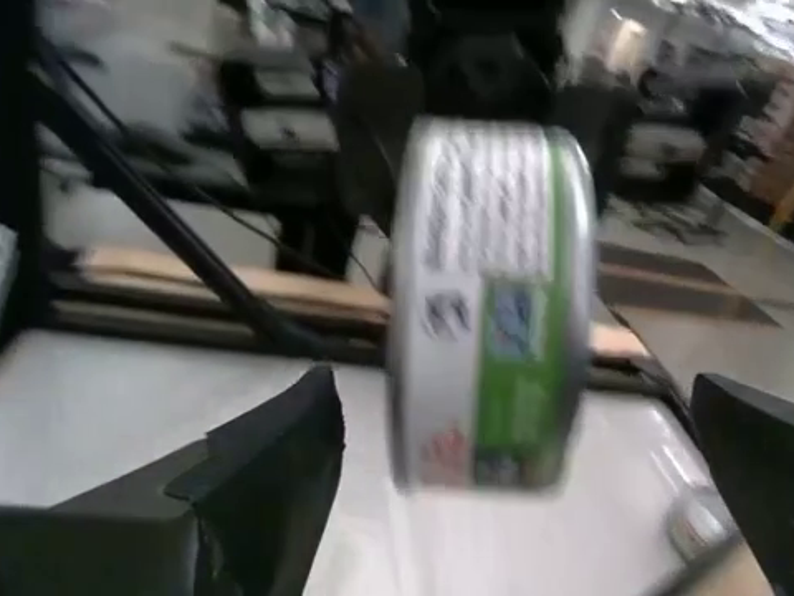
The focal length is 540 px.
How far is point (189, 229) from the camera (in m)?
0.49
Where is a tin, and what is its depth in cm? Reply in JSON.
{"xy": [488, 307], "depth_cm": 9.8}
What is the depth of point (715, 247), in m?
4.28
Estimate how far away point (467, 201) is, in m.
0.10
